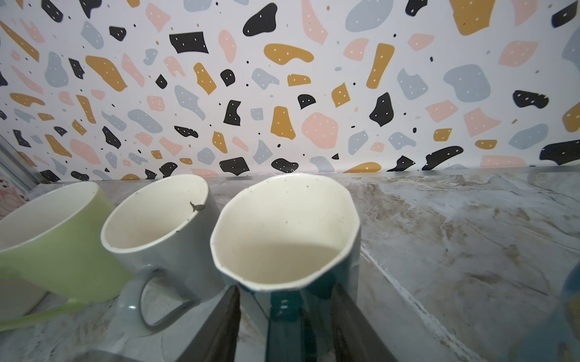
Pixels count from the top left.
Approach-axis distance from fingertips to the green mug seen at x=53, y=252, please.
6.0 centimetres
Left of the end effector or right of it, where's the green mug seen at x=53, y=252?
Left
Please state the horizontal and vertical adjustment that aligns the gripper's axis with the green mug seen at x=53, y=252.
19.2 centimetres left and 3.6 centimetres down
